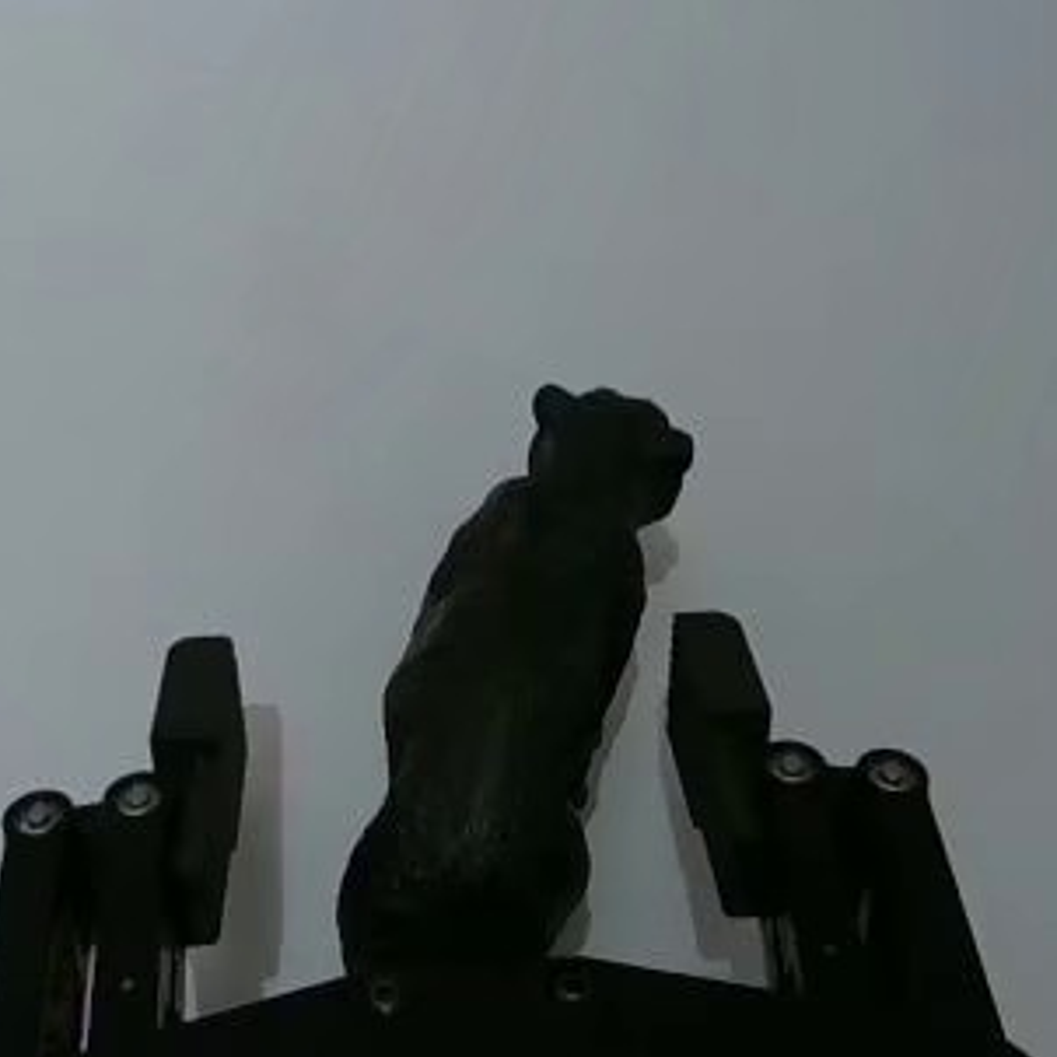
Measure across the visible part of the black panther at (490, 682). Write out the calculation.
Real size ≈ 2.5 cm
Edge pixels: (400, 660), (611, 712)
Size in pixels = √((611 − 400)² + (712 − 660)²) = 217 px
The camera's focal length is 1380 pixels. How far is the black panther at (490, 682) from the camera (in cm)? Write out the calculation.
Depth = focal length × real size ÷ size in pixels = 1380 × 2.5 ÷ 217 = 15.9 cm
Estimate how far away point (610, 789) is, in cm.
19.3
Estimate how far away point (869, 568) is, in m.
0.216
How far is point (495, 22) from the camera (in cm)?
27.8
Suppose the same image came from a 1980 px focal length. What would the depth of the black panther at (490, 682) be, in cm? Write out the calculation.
Depth = focal length × real size ÷ size in pixels = 1980 × 2.5 ÷ 217 = 22.8 cm
